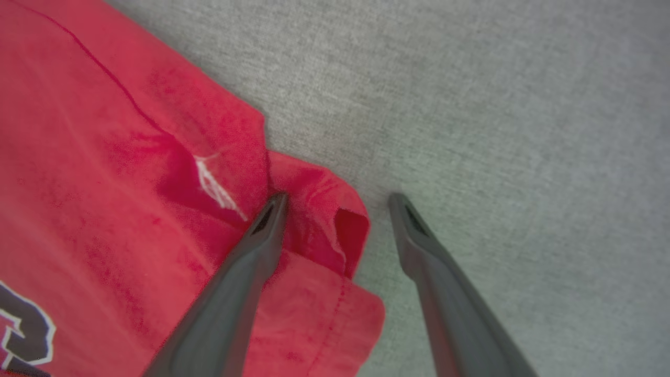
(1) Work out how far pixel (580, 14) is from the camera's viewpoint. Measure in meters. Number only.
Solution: 0.091
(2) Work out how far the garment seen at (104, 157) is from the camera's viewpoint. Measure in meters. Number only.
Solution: 0.096
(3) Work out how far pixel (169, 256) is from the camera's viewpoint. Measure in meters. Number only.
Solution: 0.104
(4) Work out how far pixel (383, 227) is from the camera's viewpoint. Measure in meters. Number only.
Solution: 0.104
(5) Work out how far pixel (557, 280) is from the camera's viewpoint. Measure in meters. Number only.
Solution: 0.109
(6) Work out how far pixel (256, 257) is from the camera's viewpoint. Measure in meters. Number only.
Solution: 0.076
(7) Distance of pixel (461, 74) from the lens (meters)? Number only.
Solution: 0.094
